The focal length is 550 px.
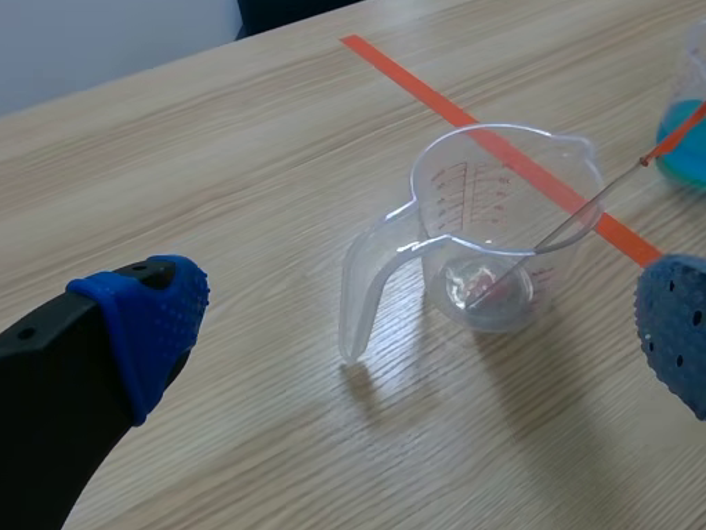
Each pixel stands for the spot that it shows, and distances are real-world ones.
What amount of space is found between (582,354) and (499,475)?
8.5 cm

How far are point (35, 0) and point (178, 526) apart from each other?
0.883 metres

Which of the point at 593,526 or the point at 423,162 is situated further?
the point at 423,162

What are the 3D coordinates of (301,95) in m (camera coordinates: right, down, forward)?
(-0.045, -0.150, 0.481)

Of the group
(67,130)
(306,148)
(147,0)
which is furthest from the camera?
(147,0)

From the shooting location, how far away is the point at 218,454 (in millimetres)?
272

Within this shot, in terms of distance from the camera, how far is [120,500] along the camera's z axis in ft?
0.856

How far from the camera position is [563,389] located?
0.280 m

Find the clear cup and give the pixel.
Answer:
[478,225]

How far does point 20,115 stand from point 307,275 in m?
0.331

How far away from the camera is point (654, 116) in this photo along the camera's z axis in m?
0.431

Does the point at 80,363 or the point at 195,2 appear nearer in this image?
the point at 80,363

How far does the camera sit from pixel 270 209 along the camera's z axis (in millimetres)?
388

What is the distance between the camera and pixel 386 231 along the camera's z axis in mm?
259

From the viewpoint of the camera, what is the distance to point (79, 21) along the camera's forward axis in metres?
0.924

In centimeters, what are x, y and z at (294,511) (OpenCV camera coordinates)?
(-2.6, 11.3, 25.2)

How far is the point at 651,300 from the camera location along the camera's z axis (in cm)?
10.0

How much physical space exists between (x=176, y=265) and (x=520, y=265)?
17.4 cm
